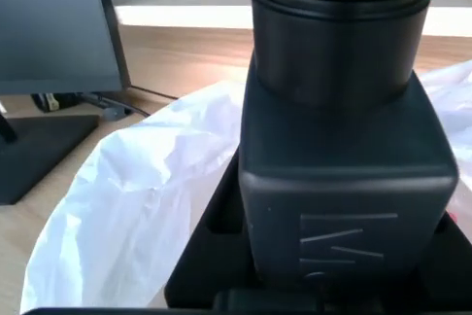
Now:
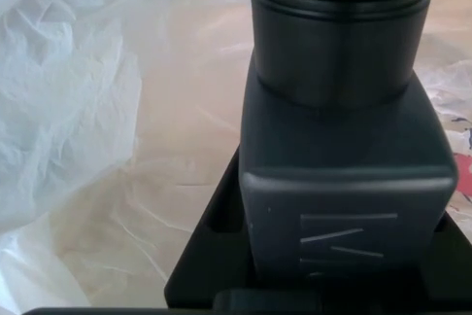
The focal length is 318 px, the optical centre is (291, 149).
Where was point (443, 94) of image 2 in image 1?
hidden
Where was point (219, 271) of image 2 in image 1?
on the gripper
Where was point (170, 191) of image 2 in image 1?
hidden
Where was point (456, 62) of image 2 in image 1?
hidden
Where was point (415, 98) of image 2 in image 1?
on the gripper
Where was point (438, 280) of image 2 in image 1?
on the gripper
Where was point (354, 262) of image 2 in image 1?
on the gripper
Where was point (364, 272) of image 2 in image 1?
on the gripper
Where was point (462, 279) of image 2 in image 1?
on the gripper
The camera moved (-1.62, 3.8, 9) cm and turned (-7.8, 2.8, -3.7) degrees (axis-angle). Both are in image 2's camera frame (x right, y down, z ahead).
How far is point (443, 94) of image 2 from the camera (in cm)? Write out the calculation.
Same point in image 1: hidden, so can't triangulate
Estimated depth ≈ 20.9 cm
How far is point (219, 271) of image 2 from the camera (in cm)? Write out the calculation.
Same point in image 1: it moves with the camera, so can't triangulate
Estimated depth ≈ 6.9 cm
